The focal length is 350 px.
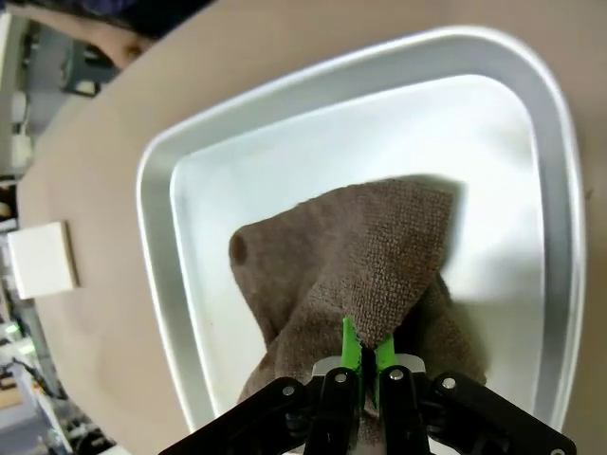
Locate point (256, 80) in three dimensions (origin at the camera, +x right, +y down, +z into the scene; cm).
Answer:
(-2.7, -10.3, 20.9)

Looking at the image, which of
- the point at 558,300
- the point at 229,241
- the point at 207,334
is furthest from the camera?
the point at 207,334

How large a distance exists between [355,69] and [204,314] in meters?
0.216

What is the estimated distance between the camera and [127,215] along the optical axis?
326mm

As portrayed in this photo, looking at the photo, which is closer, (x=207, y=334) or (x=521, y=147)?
(x=521, y=147)

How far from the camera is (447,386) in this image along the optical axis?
0.088 m

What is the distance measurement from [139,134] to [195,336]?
0.195 metres

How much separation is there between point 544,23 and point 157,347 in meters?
0.409

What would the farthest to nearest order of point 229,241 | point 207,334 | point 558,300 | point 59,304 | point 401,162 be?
point 59,304, point 207,334, point 229,241, point 401,162, point 558,300

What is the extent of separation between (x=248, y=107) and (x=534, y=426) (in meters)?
0.205

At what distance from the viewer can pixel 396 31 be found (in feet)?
0.503

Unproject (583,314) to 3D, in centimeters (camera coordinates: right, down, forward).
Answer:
(13.4, 3.6, 12.0)

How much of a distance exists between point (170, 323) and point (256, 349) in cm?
8.6

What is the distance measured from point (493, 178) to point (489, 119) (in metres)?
0.028

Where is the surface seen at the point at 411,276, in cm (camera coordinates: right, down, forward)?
(4.5, 1.5, 13.3)

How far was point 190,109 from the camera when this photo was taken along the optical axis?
249mm

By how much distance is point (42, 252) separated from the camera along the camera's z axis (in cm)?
42.9

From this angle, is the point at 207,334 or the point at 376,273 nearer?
the point at 376,273

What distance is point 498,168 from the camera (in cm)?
13.9

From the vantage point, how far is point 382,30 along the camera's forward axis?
6.20 inches

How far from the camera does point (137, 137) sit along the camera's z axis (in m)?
0.297

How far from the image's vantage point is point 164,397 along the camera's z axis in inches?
13.86

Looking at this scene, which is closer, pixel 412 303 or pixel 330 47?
pixel 412 303
